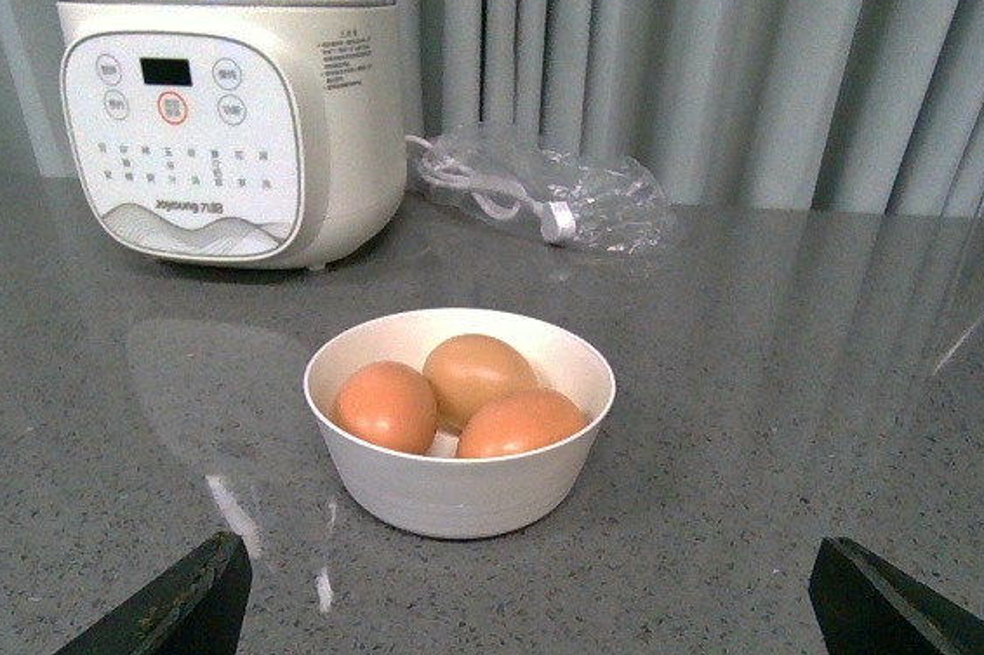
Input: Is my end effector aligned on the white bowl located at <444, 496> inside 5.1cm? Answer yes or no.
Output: No
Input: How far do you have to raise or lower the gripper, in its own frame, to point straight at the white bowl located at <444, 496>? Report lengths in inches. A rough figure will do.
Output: The gripper should go 3in down.
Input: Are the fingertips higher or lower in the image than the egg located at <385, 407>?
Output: The fingertips are lower in the image.
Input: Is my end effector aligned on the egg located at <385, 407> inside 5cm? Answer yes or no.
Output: No
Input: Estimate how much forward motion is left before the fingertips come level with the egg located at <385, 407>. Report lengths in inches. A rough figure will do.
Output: Something like 6in.
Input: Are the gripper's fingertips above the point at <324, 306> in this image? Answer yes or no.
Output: No.
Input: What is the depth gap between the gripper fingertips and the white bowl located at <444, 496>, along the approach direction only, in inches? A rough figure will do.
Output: The white bowl located at <444, 496> is 4in ahead.
